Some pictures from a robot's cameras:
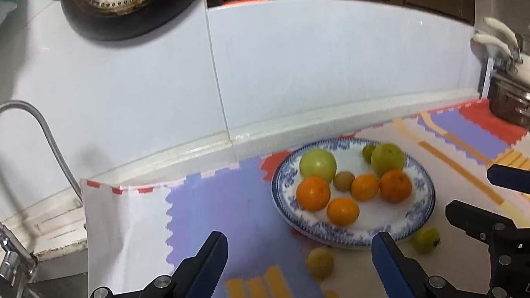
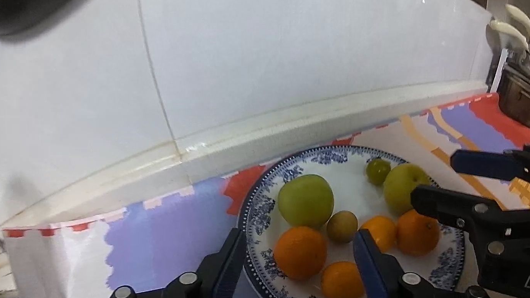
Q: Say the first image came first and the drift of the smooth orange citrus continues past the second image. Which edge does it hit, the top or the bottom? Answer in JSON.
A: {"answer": "the bottom"}
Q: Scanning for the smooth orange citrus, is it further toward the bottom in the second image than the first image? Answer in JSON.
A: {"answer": "yes"}
